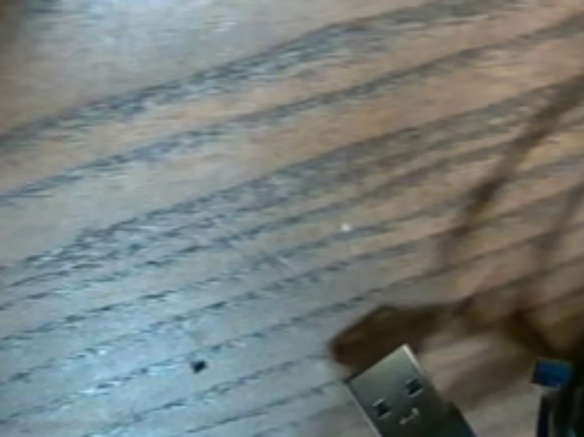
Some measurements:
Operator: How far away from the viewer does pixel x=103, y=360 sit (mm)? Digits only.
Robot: 104
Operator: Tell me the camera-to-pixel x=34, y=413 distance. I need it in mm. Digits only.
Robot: 104
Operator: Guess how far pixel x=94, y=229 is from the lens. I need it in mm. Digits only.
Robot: 94
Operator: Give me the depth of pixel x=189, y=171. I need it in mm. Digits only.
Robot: 95
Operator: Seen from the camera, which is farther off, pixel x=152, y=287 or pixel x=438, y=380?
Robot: pixel x=438, y=380
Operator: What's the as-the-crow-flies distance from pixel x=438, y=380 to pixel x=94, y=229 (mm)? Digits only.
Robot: 70
